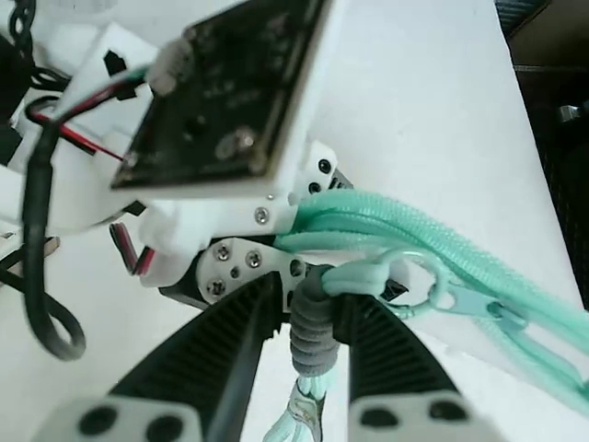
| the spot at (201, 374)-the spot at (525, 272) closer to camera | The spot at (201, 374). |
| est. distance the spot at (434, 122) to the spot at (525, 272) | 17.0cm. |
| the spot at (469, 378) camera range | 37.0cm. |
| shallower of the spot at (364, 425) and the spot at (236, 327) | The spot at (364, 425). |
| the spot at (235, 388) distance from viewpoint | 9.0cm. |
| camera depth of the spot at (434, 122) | 38.6cm. |
